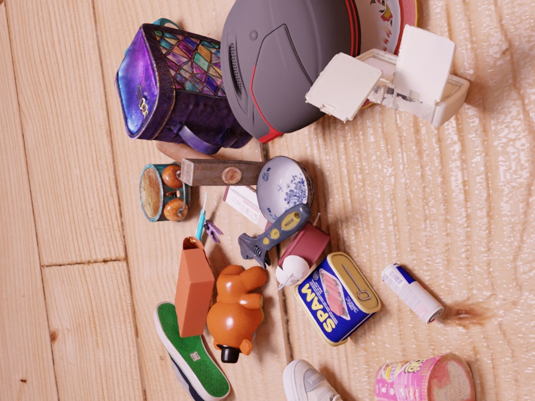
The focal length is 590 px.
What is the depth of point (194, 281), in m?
1.092
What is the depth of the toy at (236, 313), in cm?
104.6
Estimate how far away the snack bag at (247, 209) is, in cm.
103.7
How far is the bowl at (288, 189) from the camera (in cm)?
94.9
